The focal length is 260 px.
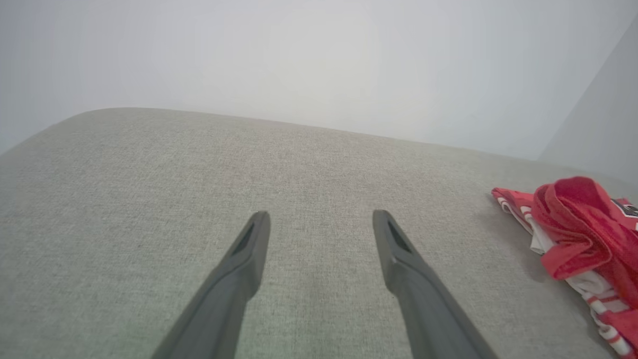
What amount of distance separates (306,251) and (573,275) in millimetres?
210

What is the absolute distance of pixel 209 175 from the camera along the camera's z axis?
0.868 ft

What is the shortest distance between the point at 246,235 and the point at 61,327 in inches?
5.80

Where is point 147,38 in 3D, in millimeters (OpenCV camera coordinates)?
(-324, -266, 475)

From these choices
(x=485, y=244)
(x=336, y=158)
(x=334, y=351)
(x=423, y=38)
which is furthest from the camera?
(x=423, y=38)

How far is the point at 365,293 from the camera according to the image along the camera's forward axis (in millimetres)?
181

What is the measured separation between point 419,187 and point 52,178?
1.220 feet

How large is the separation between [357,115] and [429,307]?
0.561 m

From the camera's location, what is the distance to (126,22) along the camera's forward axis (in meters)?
0.456

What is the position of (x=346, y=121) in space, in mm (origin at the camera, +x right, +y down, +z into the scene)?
(65, -137, 597)

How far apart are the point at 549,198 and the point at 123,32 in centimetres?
68.3

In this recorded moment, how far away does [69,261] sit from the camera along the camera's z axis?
0.173 metres

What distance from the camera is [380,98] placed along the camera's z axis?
569mm

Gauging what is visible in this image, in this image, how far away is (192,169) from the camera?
0.889 feet

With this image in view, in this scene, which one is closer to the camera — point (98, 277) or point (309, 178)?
point (98, 277)

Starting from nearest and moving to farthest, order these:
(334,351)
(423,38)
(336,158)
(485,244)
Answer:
(334,351)
(485,244)
(336,158)
(423,38)

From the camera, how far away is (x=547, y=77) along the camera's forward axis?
0.551 meters

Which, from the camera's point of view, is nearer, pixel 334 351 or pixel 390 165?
pixel 334 351

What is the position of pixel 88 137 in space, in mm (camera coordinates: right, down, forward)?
(-280, -52, 307)

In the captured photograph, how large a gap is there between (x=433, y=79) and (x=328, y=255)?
50.7 cm

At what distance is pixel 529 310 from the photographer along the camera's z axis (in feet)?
0.613

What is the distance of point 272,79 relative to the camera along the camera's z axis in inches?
21.11

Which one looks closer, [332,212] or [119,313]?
[119,313]
